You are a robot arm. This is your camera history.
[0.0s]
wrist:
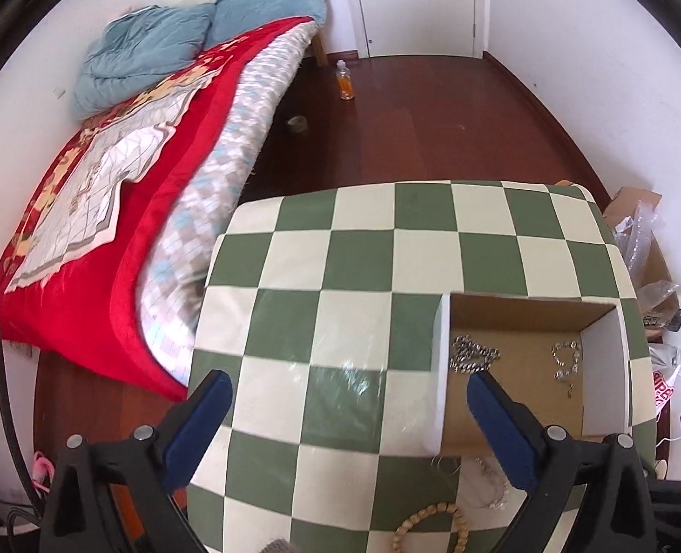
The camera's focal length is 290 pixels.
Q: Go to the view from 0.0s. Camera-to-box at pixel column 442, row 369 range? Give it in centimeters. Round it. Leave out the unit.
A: 18
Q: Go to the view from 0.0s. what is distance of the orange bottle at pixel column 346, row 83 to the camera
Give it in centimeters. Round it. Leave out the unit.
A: 124
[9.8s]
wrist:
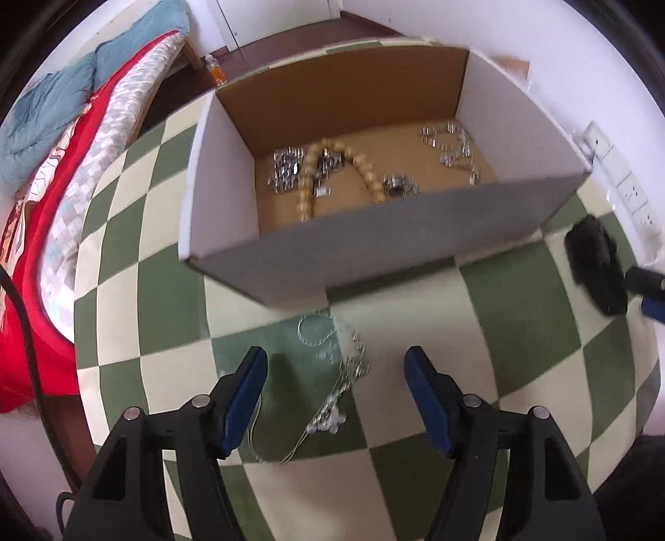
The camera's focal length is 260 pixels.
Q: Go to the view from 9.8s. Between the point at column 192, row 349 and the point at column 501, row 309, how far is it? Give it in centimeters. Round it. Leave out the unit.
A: 19
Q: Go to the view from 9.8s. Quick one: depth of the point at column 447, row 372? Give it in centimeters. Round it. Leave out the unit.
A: 12
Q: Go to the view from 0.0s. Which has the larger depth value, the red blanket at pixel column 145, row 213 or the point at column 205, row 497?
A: red blanket at pixel column 145, row 213
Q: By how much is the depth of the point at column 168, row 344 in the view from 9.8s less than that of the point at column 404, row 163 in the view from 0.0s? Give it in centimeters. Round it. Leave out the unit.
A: 86
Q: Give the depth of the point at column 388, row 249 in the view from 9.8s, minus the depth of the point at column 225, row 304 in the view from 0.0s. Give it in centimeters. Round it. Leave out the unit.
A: -22
